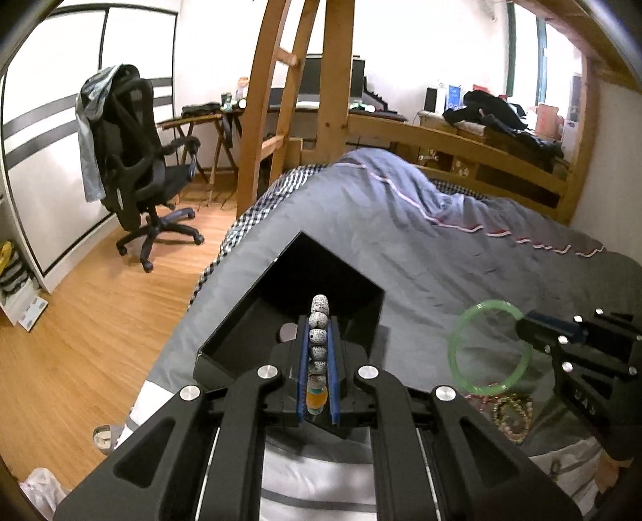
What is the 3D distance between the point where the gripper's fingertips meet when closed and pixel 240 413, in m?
0.075

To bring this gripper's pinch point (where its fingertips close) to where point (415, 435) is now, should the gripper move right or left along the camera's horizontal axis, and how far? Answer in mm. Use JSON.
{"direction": "right", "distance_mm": 26}

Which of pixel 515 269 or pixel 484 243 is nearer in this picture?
pixel 515 269

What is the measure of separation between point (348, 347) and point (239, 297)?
192mm

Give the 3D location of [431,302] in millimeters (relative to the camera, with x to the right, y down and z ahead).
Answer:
(160, 51, 324)

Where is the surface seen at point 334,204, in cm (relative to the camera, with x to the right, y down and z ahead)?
(2.6, -10.2, 39.8)

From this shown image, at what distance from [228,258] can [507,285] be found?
46.5 centimetres

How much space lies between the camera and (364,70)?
1.451m

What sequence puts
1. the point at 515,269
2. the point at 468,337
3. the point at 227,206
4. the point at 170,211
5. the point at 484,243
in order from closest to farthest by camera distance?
the point at 468,337 → the point at 515,269 → the point at 484,243 → the point at 170,211 → the point at 227,206

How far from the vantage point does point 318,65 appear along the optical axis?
1.355 m

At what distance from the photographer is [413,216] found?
466 mm

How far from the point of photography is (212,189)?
173.4 cm

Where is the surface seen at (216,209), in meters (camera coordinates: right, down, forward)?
(-0.756, -0.426, 1.687)

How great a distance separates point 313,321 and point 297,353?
23 mm

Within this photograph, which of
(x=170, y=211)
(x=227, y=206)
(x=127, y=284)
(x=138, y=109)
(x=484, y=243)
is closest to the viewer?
(x=484, y=243)

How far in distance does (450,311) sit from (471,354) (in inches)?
2.86

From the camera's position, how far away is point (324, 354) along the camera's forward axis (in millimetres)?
104

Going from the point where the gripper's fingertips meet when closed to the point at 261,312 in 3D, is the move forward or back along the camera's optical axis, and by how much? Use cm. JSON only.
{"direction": "forward", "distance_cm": 11.6}

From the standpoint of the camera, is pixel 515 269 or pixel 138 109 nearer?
pixel 515 269

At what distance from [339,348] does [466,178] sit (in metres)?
0.892

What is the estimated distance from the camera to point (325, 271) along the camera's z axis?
276 mm

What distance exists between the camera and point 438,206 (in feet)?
1.748

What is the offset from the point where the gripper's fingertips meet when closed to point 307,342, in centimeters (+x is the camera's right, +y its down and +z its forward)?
(-0.5, -0.4, -3.1)

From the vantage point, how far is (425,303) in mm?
323

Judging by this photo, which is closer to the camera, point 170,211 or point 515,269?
point 515,269

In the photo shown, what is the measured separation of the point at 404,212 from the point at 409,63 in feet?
5.776

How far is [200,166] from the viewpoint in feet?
6.691
